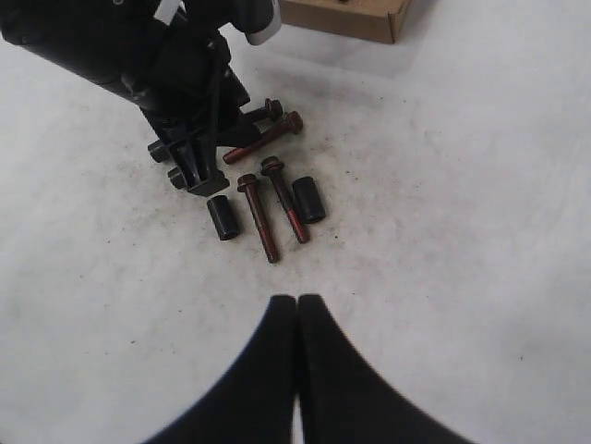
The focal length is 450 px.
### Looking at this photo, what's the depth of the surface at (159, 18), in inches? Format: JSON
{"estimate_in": 9.8}

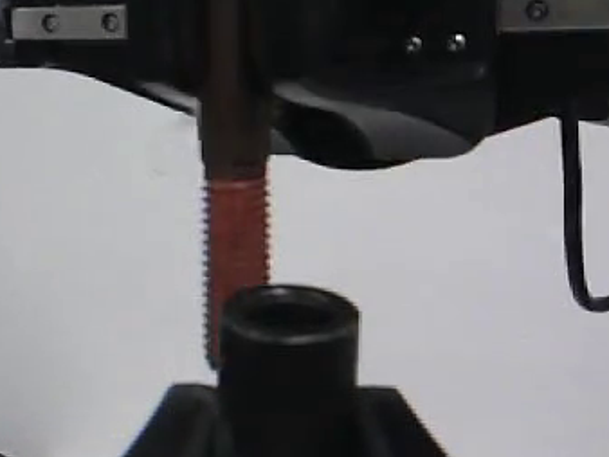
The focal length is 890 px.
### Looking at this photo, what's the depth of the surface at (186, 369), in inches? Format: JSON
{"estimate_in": 30.1}

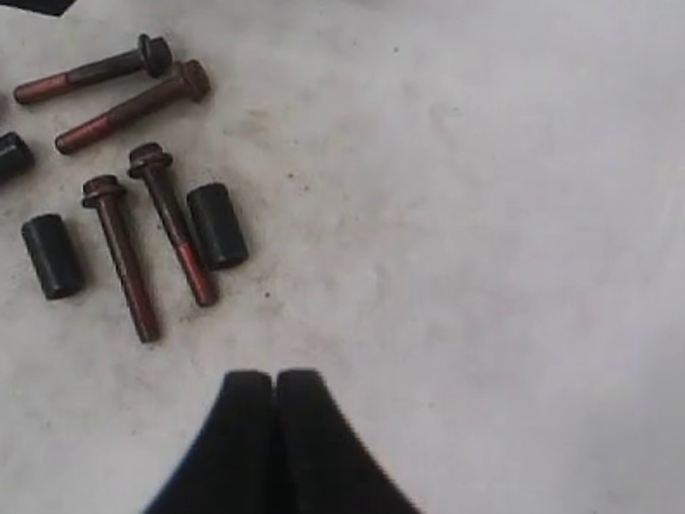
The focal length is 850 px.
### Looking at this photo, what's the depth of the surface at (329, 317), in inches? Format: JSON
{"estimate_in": 13.7}

